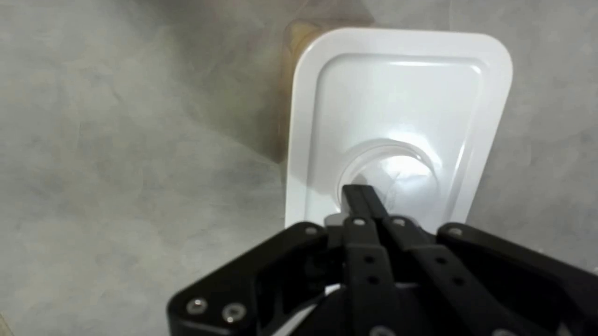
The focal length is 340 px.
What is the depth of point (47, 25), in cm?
27.6
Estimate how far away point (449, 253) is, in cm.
10.1
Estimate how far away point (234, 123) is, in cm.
32.9
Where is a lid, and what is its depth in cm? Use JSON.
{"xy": [402, 98], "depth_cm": 16.8}
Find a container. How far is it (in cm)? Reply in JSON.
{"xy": [290, 51], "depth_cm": 30.4}
